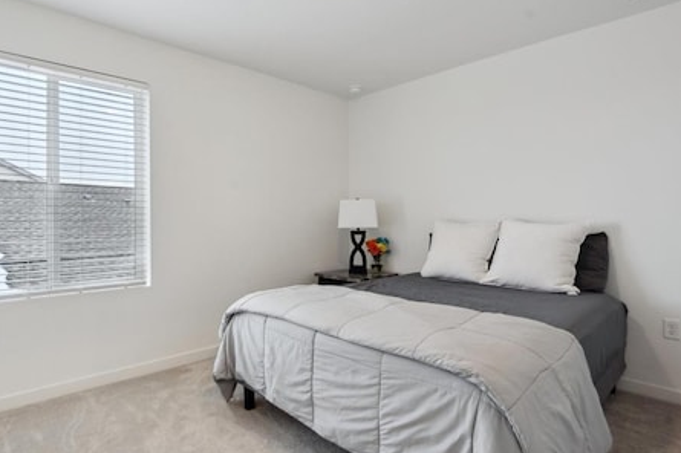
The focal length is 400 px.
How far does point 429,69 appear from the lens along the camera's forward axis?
140 inches

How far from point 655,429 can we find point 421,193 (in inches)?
85.8

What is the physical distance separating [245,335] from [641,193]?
103 inches

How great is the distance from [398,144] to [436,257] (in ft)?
4.31

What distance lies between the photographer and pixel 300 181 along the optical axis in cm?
382

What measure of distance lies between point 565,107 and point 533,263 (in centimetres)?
118

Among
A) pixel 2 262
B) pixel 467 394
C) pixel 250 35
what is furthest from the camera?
pixel 250 35

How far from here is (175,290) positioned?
9.42ft

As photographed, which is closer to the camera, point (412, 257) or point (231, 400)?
point (231, 400)

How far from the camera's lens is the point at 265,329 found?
2.02 m

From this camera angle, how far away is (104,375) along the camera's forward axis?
247 centimetres

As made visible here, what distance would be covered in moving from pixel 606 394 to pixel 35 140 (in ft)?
11.7

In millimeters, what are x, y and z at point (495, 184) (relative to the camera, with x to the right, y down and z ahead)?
(1195, -336, 3363)

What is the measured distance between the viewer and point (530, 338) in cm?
162

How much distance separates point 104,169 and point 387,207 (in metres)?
2.55

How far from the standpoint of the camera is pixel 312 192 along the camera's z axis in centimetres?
394

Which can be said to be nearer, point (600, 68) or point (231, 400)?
point (231, 400)

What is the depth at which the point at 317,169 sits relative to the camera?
3991 millimetres

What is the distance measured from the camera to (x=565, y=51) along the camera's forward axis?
3026 millimetres

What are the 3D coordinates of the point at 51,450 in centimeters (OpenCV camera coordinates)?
(-138, 107, 175)

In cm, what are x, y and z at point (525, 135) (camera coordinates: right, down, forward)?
(137, -69, 322)

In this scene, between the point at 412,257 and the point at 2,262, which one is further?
the point at 412,257

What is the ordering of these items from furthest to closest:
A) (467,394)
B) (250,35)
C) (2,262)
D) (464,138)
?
1. (464,138)
2. (250,35)
3. (2,262)
4. (467,394)
